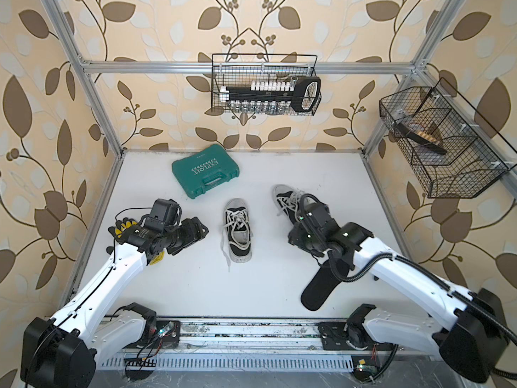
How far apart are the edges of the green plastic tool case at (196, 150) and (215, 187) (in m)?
0.193
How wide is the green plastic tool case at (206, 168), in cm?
24.6
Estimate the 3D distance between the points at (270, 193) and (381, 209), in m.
0.439
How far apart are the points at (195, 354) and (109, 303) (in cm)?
39.2
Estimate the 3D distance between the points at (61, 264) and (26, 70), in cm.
59.0
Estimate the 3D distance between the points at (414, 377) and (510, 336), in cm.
45.5
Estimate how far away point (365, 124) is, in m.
1.149
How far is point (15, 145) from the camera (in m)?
0.683
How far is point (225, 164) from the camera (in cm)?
112.8
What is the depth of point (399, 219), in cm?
104.7
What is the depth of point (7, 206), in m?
0.647
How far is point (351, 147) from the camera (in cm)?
125.6
